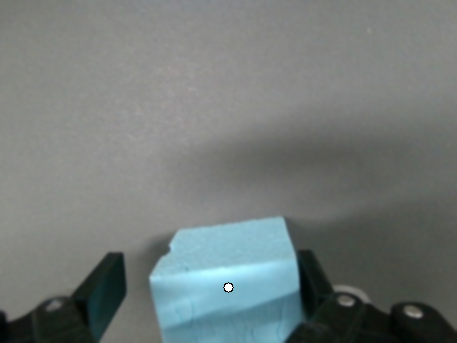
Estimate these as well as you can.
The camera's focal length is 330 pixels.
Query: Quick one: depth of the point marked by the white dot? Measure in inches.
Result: 5 inches
